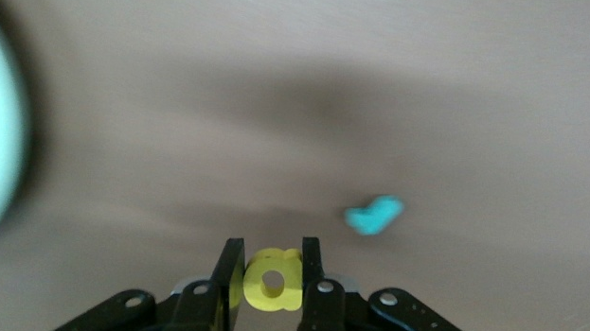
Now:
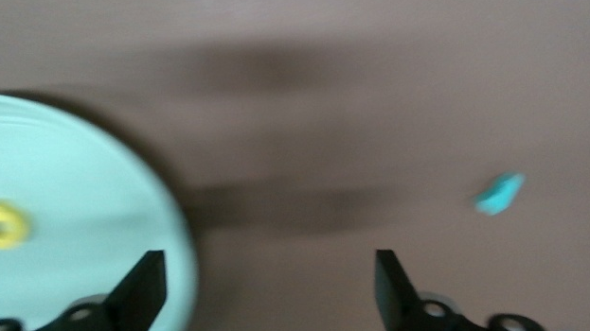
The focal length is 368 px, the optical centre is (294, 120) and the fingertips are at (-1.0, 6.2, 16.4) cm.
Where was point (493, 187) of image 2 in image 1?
[371, 205]
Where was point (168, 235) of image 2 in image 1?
[0, 147]
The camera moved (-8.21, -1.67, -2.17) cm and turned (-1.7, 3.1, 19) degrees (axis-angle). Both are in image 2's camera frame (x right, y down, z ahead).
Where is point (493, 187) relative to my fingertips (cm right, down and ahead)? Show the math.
In image 1: (371, 205)
Lens distortion: small
Corrected for the turn = (371, 205) rotated by (1.7, -3.1, -19) degrees = (372, 167)
Disparity in x = 372 - 493 = -121 px
Pixels from centre = 372 - 294 = 78 px
Depth = (focal length * move right - pixels from centre * move ahead) / disparity = (368 * (-8.21) - 78 * (-2.17)) / (-121) = (-3021.28 - (-169.26)) / (-121) = -2852.02 / (-121) = 23.6 cm
Right of the camera = (x - centre x) * depth / focal length = (493 - 294) * 23.6 / 368 = 12.8 cm
Down from the camera = (y - centre y) * depth / focal length = (187 - 120) * 23.6 / 368 = 4.3 cm
From the fingertips = (right, down, depth) - fingertips = (12.8, 4.3, 23.6) - (-1.0, 6.2, 16.4) = (13.8, -1.9, 7.2) cm
Between the fingers? no
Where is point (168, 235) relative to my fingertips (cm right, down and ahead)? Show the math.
In image 1: (0, 147)
Lens distortion: small
Corrected for the turn = (0, 147) rotated by (1.7, -3.1, -19) degrees = (-7, 238)
Disparity in x = -7 - 168 = -175 px
Pixels from centre = -7 - 294 = -301 px
Depth = (focal length * move right - pixels from centre * move ahead) / disparity = (368 * (-8.21) - (-301) * (-2.17)) / (-175) = (-3021.28 - 653.17) / (-175) = -3674.45 / (-175) = 21.0 cm
Right of the camera = (x - centre x) * depth / focal length = (168 - 294) * 21.0 / 368 = -7.2 cm
Down from the camera = (y - centre y) * depth / focal length = (235 - 120) * 21.0 / 368 = 6.6 cm
From the fingertips = (right, down, depth) - fingertips = (-7.2, 6.6, 21.0) - (-1.0, 6.2, 16.4) = (-6.2, 0.4, 4.6) cm
Between the fingers? no
